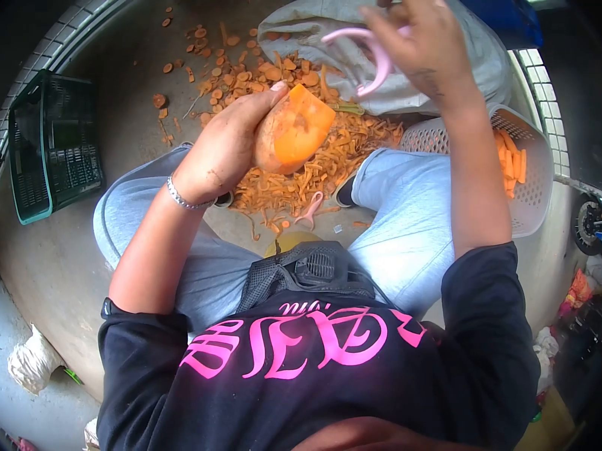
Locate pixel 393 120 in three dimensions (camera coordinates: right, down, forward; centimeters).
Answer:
(30.2, -34.0, 65.2)

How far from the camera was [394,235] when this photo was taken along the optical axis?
1.182 ft

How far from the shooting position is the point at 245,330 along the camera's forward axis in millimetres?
213

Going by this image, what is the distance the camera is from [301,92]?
15.3cm

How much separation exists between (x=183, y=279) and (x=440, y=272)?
39.2cm

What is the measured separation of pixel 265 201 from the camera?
2.376ft

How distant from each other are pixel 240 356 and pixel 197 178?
15.5cm

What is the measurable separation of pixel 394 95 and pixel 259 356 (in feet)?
2.129

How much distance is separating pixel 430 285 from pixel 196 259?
0.370m

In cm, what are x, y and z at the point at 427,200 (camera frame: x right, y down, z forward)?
(19.9, -3.9, 32.4)

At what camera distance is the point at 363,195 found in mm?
581

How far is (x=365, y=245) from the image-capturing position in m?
0.398

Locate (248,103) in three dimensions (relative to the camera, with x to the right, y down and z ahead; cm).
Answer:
(-3.7, -8.8, 14.7)

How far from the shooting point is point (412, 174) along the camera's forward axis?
36.9 cm

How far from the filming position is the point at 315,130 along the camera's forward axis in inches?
6.66

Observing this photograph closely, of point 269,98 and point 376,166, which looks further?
point 376,166

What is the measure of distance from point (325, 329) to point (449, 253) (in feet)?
0.784

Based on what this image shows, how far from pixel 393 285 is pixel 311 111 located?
29.6cm

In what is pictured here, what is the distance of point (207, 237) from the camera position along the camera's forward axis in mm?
359
